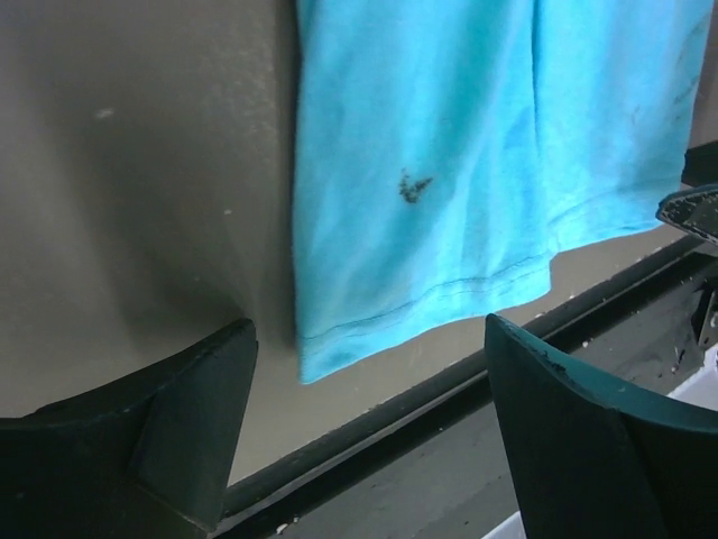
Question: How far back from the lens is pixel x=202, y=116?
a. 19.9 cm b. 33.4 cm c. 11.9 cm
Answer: c. 11.9 cm

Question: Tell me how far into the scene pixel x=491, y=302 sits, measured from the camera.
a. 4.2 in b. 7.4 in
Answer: b. 7.4 in

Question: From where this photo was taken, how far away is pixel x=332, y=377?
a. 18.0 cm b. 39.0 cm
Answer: a. 18.0 cm

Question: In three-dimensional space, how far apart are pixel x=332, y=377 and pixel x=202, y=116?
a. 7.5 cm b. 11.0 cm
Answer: b. 11.0 cm

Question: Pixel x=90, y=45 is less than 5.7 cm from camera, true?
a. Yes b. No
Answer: b. No

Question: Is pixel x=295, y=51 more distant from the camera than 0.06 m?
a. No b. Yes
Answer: b. Yes

